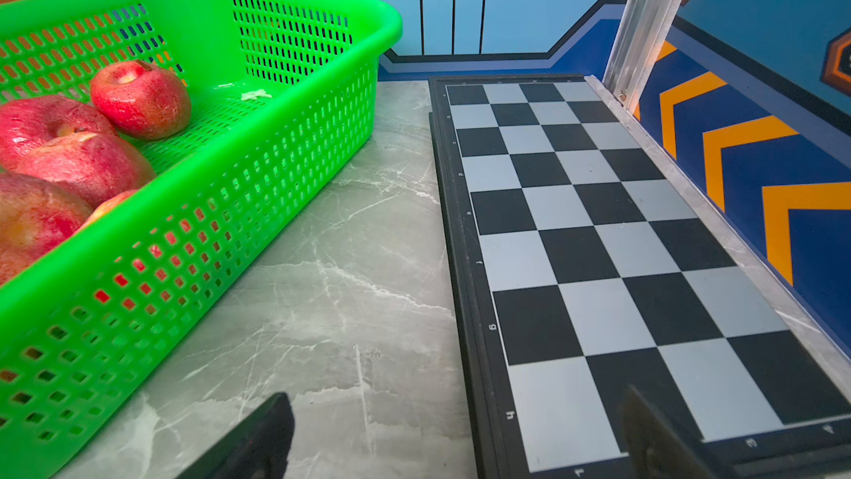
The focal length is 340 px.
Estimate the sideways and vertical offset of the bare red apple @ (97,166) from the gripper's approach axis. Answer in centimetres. left 21.5, then up 2.5
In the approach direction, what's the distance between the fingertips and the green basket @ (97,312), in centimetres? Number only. 3.4
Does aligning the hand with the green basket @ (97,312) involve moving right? No.
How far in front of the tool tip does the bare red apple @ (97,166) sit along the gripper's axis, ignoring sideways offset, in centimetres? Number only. 12.6
